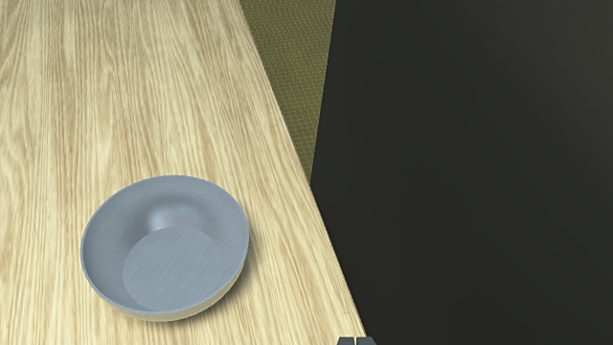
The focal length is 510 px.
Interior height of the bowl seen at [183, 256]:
5 cm
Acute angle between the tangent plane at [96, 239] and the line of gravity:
17°
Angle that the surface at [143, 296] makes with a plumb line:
90°
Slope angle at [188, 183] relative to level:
83°
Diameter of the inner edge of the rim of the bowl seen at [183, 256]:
13 cm
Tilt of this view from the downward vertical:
41°
